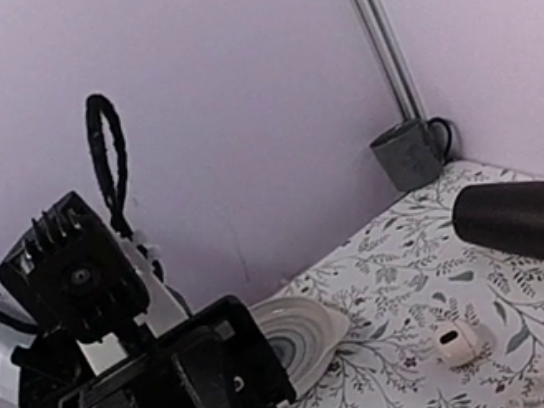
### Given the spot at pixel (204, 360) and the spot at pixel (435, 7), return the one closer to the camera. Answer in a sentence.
It's the spot at pixel (204, 360).

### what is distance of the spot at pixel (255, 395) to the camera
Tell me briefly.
9.4 inches or so.

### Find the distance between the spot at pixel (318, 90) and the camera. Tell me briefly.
Depth: 32.5 inches.

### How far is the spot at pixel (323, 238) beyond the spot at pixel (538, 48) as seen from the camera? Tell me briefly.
11.2 inches.

